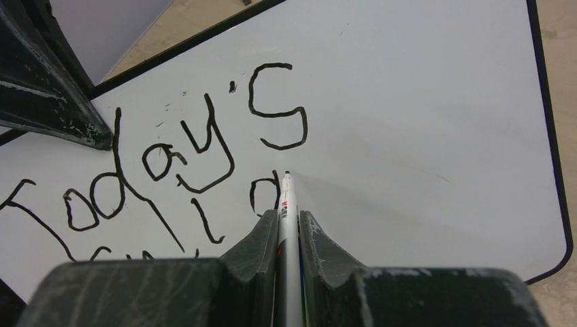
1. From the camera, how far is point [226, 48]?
approx. 169 mm
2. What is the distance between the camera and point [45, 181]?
approx. 184 mm
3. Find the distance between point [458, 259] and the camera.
approx. 228 mm
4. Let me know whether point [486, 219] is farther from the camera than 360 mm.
no
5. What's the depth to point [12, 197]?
approx. 186 mm
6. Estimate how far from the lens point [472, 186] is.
approx. 209 mm
